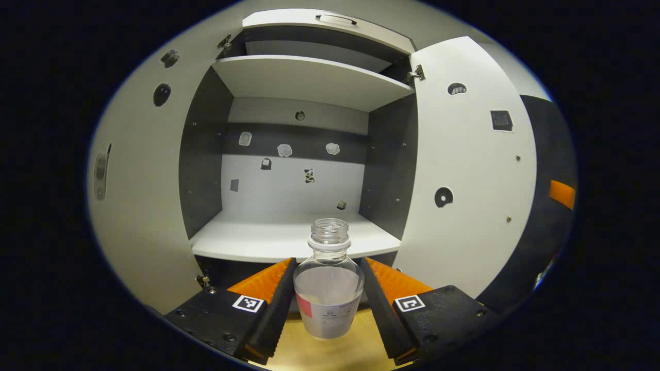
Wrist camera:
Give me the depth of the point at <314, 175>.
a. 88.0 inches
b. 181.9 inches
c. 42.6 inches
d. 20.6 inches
d
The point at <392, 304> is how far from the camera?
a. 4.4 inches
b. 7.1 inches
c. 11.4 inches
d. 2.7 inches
d
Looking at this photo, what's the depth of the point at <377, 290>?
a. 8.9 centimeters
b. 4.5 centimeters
a
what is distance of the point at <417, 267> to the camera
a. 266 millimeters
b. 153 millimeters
a
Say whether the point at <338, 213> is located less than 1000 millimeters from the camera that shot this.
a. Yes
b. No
a
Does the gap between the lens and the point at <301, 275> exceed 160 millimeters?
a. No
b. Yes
a
